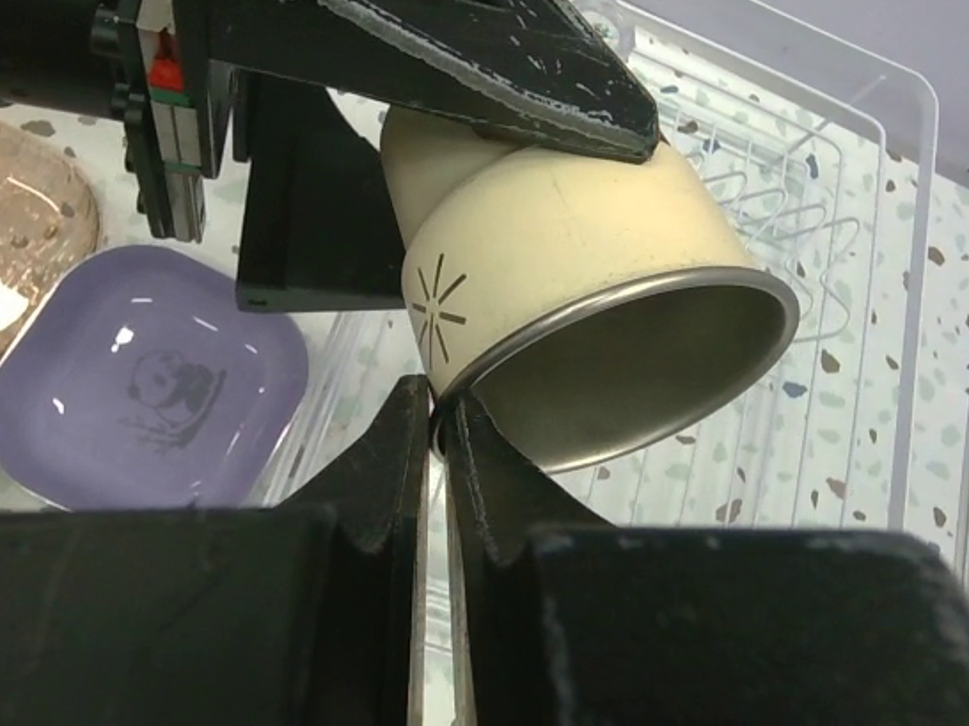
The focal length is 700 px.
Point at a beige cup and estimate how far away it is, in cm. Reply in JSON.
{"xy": [572, 254], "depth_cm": 11.9}
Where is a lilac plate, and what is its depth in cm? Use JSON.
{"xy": [94, 389], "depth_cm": 38.9}
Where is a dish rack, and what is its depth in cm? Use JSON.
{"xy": [785, 176], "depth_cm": 54.3}
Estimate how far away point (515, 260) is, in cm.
12.3
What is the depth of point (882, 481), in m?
0.490
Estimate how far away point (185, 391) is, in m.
0.399
